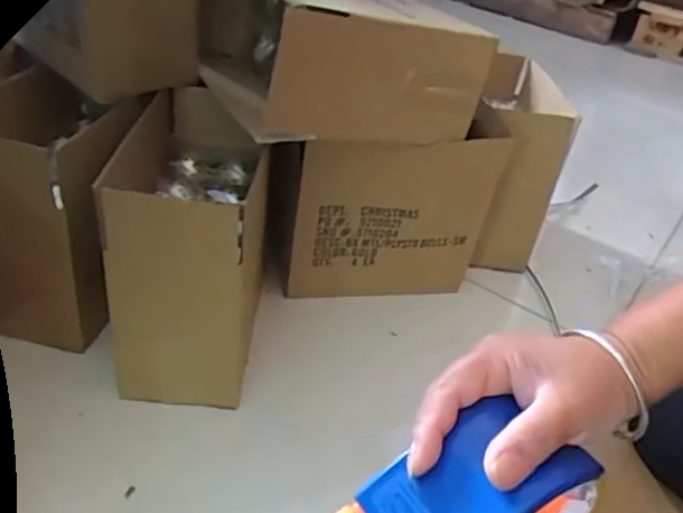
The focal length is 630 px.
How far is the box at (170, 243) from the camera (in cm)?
66.2
